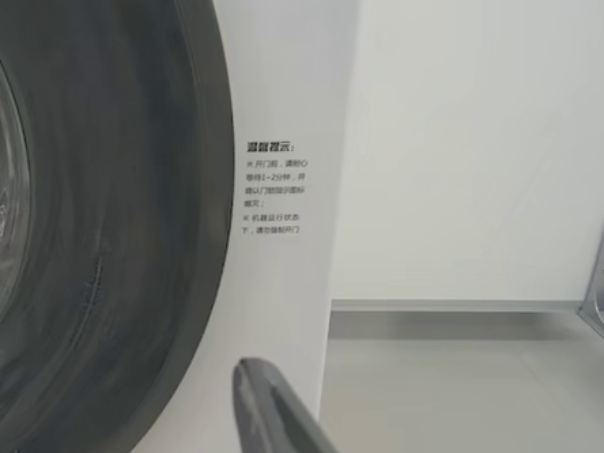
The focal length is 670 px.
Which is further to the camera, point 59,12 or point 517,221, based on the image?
point 517,221

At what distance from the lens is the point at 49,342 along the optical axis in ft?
1.14

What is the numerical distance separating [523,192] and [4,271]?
0.85 m

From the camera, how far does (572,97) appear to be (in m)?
1.02

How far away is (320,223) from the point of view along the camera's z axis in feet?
1.19

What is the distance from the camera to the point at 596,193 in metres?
1.08

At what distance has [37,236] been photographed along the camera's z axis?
0.34 m

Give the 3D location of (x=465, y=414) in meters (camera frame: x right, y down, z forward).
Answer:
(0.222, 0.259, 0.975)

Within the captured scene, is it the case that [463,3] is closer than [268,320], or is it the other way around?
[268,320]

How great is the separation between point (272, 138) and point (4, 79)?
0.13m

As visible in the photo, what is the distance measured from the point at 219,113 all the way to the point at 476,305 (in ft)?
2.87

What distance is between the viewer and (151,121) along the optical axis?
1.039 ft

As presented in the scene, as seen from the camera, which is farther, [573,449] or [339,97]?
[573,449]

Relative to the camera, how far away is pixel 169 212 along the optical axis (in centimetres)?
32.9

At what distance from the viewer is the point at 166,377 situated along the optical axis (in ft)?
1.16

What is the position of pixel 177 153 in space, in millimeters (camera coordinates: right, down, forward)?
(-58, -34, 321)

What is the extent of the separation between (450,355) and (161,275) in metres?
0.86

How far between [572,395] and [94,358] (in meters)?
0.86

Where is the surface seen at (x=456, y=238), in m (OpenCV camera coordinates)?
(0.214, 0.024, 1.072)

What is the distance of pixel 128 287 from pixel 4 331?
8.1cm

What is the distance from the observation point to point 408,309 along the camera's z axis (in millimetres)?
1115
